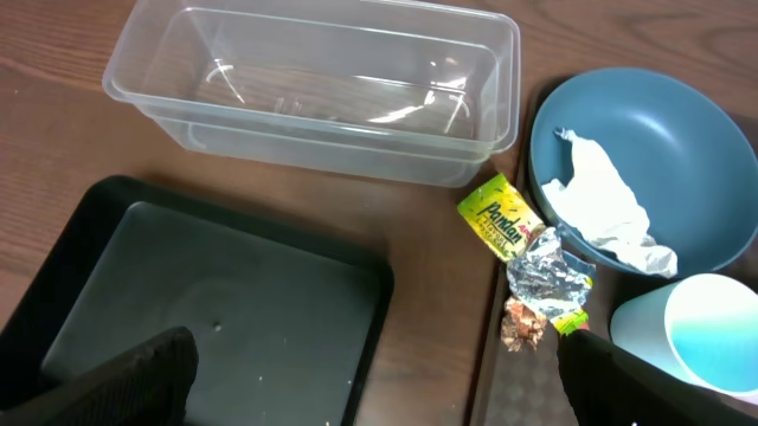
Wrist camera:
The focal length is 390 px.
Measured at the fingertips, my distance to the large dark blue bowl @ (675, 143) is 16.6 in.
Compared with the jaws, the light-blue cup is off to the right.
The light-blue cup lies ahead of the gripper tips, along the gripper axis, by 6.8 in.
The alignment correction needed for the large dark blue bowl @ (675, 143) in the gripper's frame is 11.5 in to the right and 1.3 in down.
